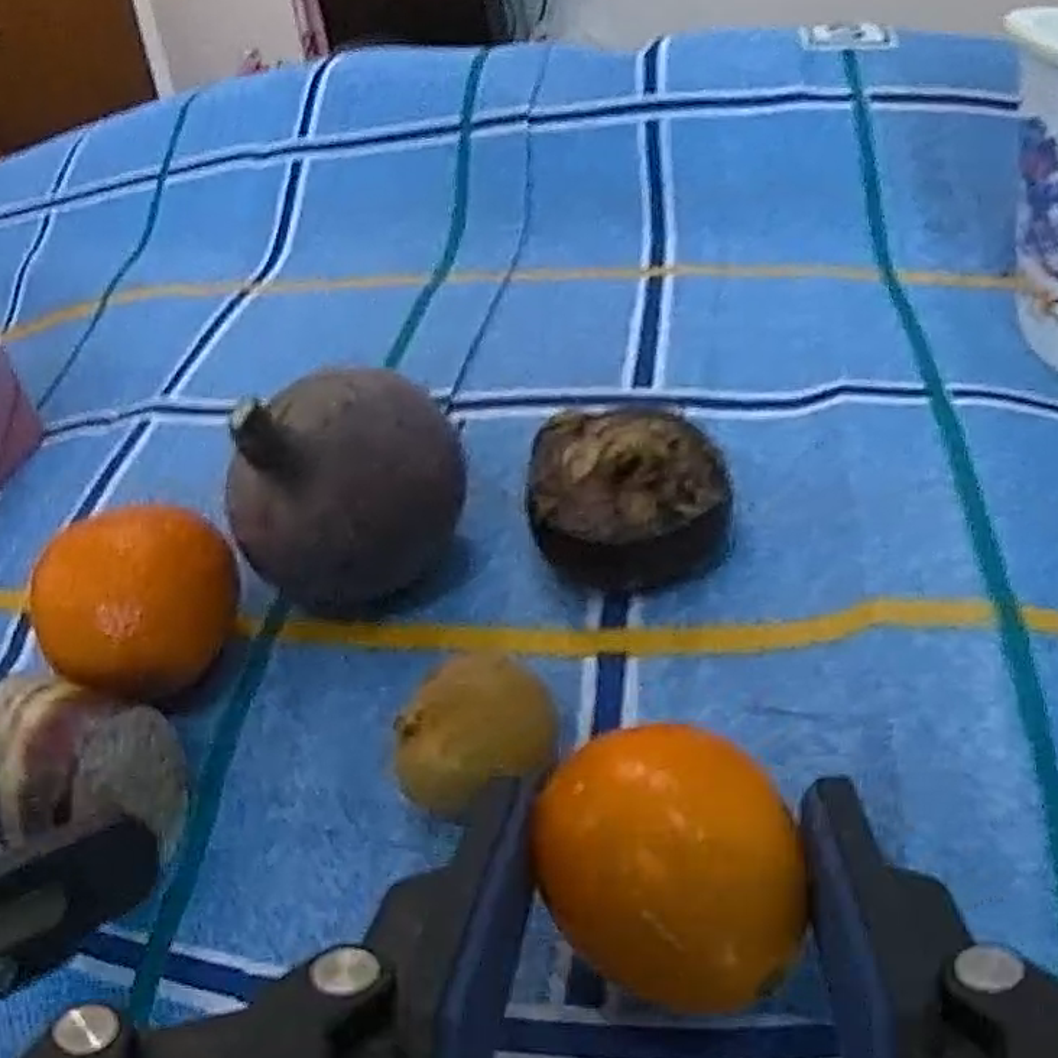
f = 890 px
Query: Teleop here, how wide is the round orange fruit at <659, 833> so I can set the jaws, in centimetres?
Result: The round orange fruit at <659, 833>: about 3.3 cm.
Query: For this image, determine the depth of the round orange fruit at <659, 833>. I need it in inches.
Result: Roughly 4.1 in.
